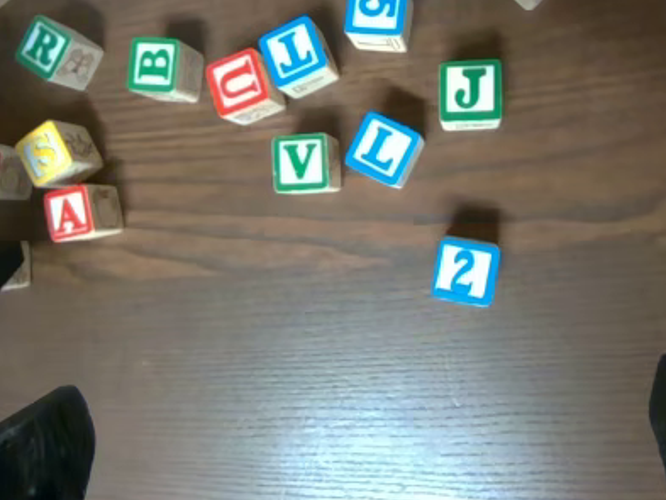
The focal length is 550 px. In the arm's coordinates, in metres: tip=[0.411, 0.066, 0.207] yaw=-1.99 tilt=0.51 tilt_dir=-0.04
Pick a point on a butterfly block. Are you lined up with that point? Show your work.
Butterfly block: pixel (466, 261)
Spot straight below the gripper: (434, 295)
Error right in the picture: about 0.017 m
Error up in the picture: about 0.021 m
Picture right, in the arm's axes = (cos(yaw), sin(yaw)) = (cos(-1.99), sin(-1.99)) = (-0.407, -0.913)
Picture up, in the arm's axes = (-sin(yaw), cos(yaw)) = (0.913, -0.407)
Move = error right * picture right + error up * picture up = 0.017 * (-0.407, -0.913) + 0.021 * (0.913, -0.407) = (0.012, -0.024) m
Goal = tip + move = (0.411, 0.066) + (0.012, -0.024) = (0.423, 0.042) m
Length of the move = sqrt(0.012^2 + (-0.024)^2) = 0.027 m
Lined up (within 0.02 m)? 0.027 >= 0.02, so no
